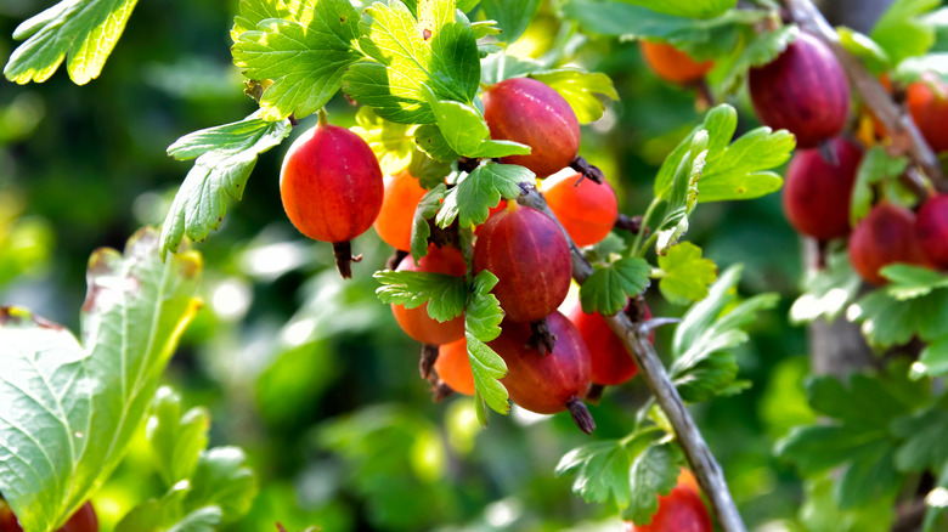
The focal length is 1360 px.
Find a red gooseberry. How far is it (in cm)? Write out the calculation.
Location: (331, 187)
Edges: (320, 115), (345, 276)
Apparent size = √((345 − 320)² + (276 − 115)²) = 163 px
Real size ≈ 2.7 cm
Depth = focal length × real size ÷ apparent size = 1360 × 2.7 ÷ 163 = 22.5 cm
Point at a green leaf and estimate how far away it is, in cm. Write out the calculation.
Location: (478, 339)
Edges: (479, 273), (495, 411)
Apparent size = √((495 − 479)² + (411 − 273)²) = 139 px
Real size ≈ 2.2 cm
Depth = focal length × real size ÷ apparent size = 1360 × 2.2 ÷ 139 = 21.5 cm
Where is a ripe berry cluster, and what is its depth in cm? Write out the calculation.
Location: (500, 249)
Edges: (321, 122), (635, 369)
Apparent size = √((635 − 321)² + (369 − 122)²) = 400 px
Real size ≈ 6.7 cm
Depth = focal length × real size ÷ apparent size = 1360 × 6.7 ÷ 400 = 22.8 cm
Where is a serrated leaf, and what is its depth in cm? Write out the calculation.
Location: (215, 174)
Edges: (161, 252), (258, 112)
Apparent size = √((258 − 161)² + (252 − 112)²) = 170 px
Real size ≈ 2.7 cm
Depth = focal length × real size ÷ apparent size = 1360 × 2.7 ÷ 170 = 21.6 cm
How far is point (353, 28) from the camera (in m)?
0.218
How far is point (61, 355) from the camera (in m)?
0.260
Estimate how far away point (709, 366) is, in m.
0.259
